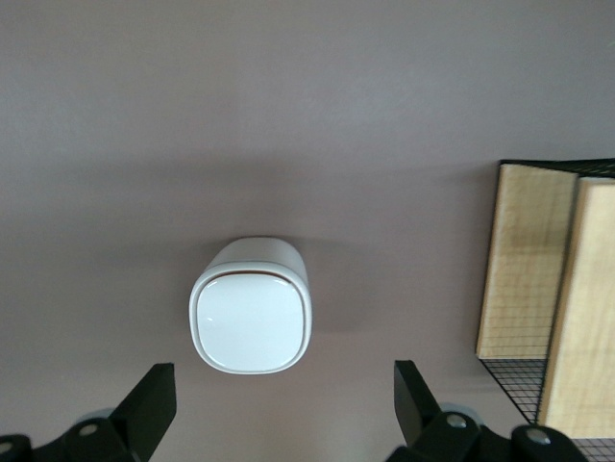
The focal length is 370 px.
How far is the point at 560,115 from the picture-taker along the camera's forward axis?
1.585 ft

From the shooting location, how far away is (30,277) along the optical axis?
0.525 metres

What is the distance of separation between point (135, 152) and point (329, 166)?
0.256m

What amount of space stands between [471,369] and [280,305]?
365mm

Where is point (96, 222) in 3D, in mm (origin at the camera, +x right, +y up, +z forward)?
(-297, 12, 507)

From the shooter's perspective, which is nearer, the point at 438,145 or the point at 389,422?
the point at 438,145

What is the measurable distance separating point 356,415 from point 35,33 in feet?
2.268

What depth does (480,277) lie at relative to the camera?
1.770 feet

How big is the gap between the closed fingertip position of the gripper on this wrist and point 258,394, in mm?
479

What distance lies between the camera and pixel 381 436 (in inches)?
23.91

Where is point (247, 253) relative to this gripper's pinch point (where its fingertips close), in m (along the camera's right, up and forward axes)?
(-0.064, 0.028, 0.269)

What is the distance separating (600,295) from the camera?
36.5 centimetres

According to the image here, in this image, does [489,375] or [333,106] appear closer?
[333,106]

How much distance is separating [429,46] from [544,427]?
47.2 centimetres

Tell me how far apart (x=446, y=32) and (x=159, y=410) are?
50.2 centimetres

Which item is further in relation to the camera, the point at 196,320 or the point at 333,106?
the point at 333,106

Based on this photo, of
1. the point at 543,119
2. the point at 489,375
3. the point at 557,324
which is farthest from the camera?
the point at 489,375

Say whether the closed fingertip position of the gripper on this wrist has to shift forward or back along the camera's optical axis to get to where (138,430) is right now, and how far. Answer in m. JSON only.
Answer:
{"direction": "back", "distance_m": 0.046}

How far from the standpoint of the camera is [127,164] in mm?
488

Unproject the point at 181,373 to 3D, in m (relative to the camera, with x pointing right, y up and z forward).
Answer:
(-0.202, -0.220, 0.570)

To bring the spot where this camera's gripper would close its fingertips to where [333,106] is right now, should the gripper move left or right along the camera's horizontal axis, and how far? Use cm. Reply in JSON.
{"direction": "right", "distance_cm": 3.8}

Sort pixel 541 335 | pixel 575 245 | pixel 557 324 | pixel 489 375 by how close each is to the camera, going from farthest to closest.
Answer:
1. pixel 489 375
2. pixel 541 335
3. pixel 557 324
4. pixel 575 245

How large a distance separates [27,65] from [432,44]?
0.505m

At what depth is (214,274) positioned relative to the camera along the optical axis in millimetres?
385

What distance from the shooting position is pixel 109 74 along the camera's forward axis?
0.460 metres

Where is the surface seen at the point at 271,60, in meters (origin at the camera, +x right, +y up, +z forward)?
(-0.050, 0.214, 0.460)

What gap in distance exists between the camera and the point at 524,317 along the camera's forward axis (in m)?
0.535
